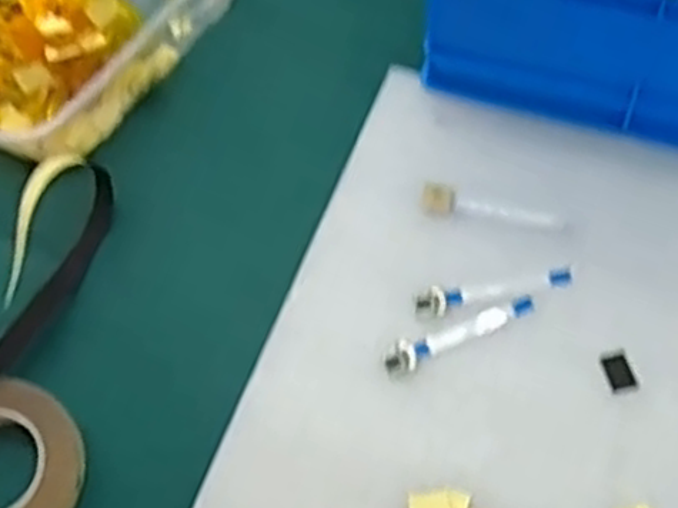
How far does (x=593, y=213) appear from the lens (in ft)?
1.275

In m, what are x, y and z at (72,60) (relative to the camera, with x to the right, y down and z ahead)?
(-0.110, -0.080, 0.414)

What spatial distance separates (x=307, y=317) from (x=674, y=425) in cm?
13.7

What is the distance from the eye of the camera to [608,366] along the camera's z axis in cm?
35.9

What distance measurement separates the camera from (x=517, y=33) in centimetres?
39.3

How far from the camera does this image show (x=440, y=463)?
34.8 cm

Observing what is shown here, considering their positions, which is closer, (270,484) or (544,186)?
(270,484)

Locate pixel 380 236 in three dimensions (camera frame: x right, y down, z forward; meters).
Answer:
(0.016, -0.007, 0.390)

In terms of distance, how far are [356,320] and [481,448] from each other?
0.066 metres

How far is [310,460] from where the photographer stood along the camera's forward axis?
35.2cm

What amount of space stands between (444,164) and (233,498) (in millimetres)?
154

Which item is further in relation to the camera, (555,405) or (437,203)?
(437,203)

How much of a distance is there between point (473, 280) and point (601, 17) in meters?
0.108

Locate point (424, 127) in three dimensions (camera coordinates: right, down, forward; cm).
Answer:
(3.5, -5.2, 41.3)

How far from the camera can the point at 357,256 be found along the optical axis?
387mm

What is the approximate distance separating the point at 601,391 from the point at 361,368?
86 mm

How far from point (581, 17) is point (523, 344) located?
0.124 metres

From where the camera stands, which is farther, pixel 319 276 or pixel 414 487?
pixel 319 276

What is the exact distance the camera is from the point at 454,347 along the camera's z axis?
1.209 ft

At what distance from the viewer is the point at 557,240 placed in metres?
0.384

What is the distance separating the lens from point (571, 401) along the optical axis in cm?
35.5
